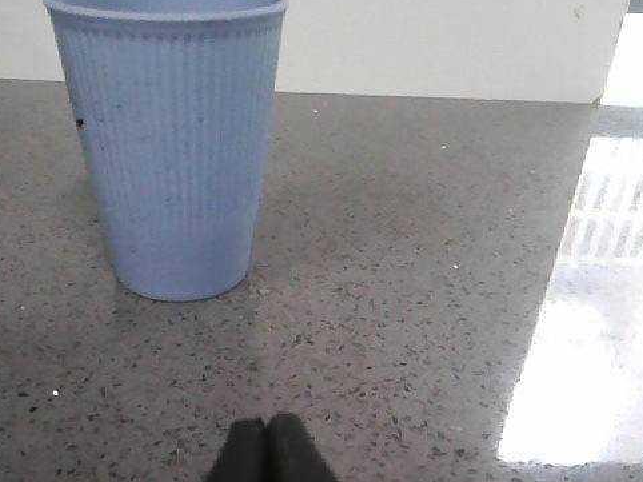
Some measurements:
the light blue cup @ x=170, y=136 separation from fingertips	5.1 inches.
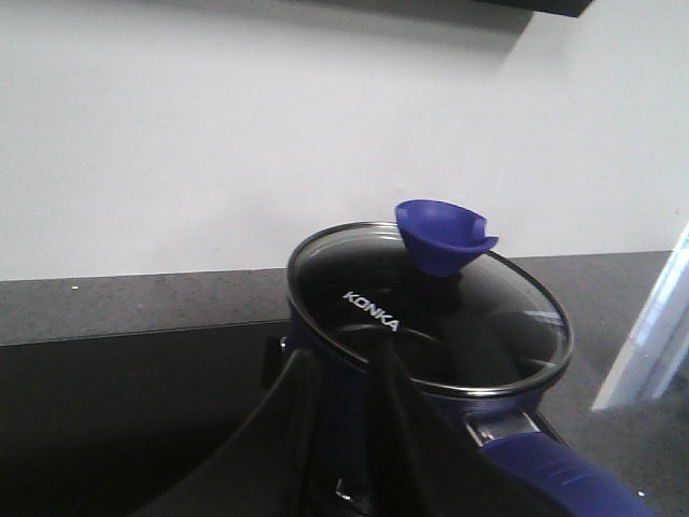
the long blue handle @ x=560, y=474 separation from fingertips	5.6 inches.
